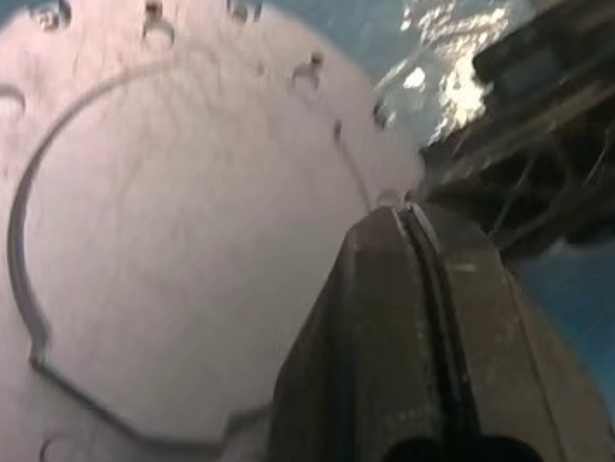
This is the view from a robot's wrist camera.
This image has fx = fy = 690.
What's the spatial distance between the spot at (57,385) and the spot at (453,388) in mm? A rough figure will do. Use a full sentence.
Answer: The Euclidean distance from the spot at (57,385) to the spot at (453,388) measures 62 millimetres.
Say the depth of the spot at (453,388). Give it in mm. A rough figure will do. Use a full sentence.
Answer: The photo places the spot at (453,388) at a depth of 65 millimetres.
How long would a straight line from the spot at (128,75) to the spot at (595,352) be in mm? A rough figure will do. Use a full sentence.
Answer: A string stretched from the spot at (128,75) to the spot at (595,352) would measure 150 millimetres.
